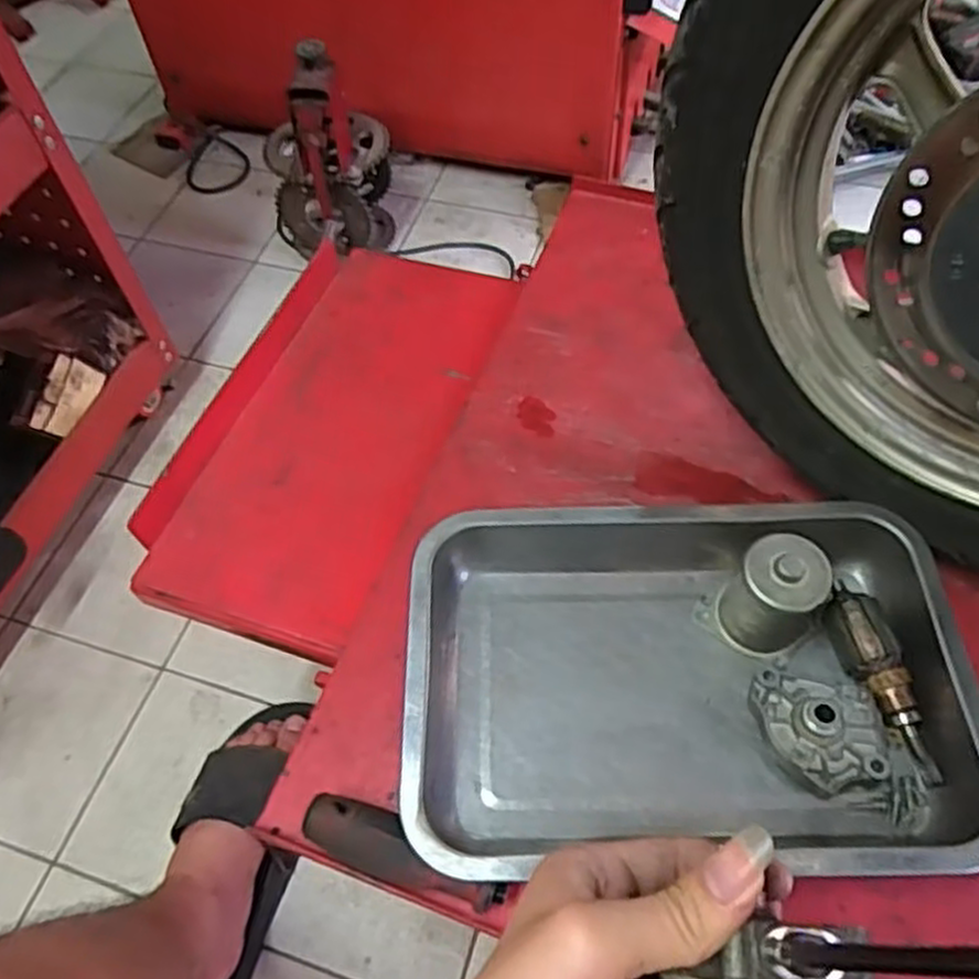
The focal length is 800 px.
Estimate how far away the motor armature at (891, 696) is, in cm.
46.9
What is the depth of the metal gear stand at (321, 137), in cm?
107.1
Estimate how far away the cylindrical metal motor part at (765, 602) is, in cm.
48.0
